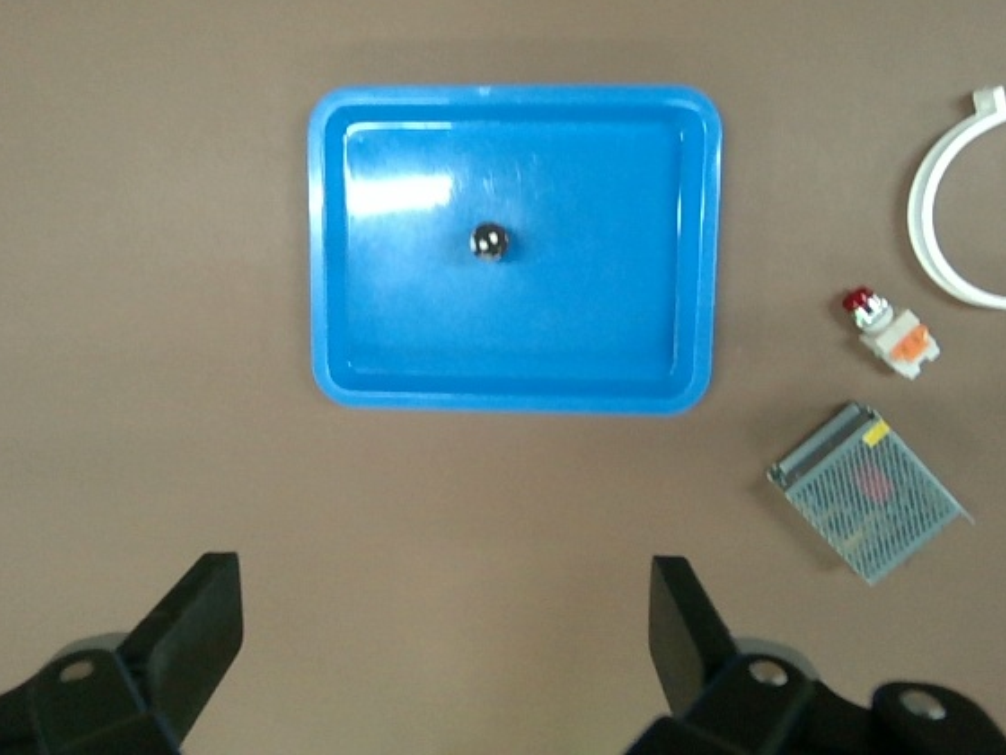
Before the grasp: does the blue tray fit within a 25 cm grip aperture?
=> Nope.
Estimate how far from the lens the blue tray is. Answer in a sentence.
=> The blue tray lies at roughly 60.2 cm from the camera.
